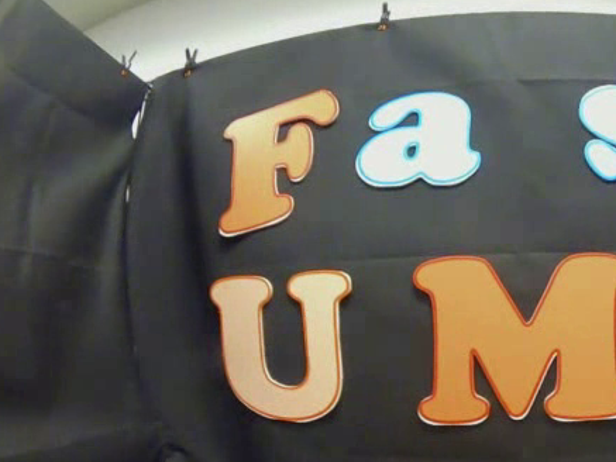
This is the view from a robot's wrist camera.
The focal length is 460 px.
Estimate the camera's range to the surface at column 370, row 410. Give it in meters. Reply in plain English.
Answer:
The surface at column 370, row 410 sits 0.715 meters from the camera.
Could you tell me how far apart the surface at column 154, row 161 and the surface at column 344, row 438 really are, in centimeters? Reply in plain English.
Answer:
The distance from the surface at column 154, row 161 to the surface at column 344, row 438 is 87.2 centimeters.
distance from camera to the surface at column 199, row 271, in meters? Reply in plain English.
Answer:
The camera is separated from the surface at column 199, row 271 by 1.004 meters.
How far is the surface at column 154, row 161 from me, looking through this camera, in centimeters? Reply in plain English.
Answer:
The surface at column 154, row 161 lies at roughly 112.7 centimeters from the camera.
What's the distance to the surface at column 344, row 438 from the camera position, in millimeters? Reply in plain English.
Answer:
Along the camera's viewing axis, the surface at column 344, row 438 is 728 millimeters out.
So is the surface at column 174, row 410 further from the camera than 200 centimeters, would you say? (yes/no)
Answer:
no
